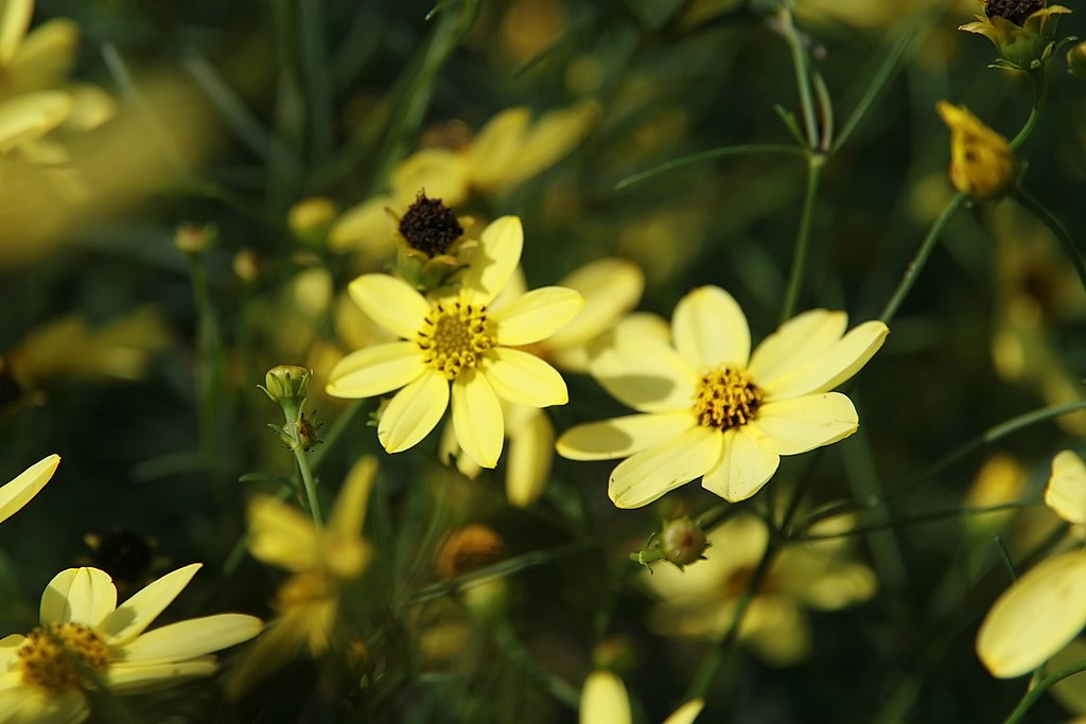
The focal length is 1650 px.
Before I go further, how long is the coreopsis bloom at <720, 398>, in centimeters? Just the number. 4.6
how long is the yellow petal at <622, 436> actually, not in the image
In centimeters, please. Just the number. 1.9
Along the viewing direction, how far away is the yellow petal at <622, 436>, in centimeters? Just the number. 22.7
How long is the yellow disc floret at <60, 656> physically, in centimeters? Just the number. 1.1
